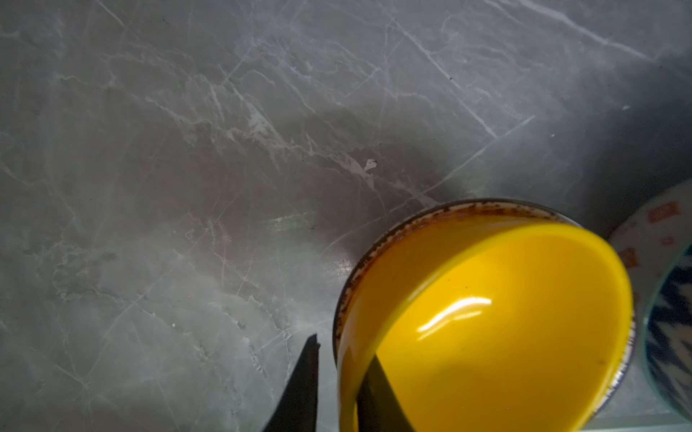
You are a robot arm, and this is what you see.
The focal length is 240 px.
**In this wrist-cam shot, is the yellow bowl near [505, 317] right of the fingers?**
yes

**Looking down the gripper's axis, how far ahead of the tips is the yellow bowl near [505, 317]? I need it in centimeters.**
2.1 cm

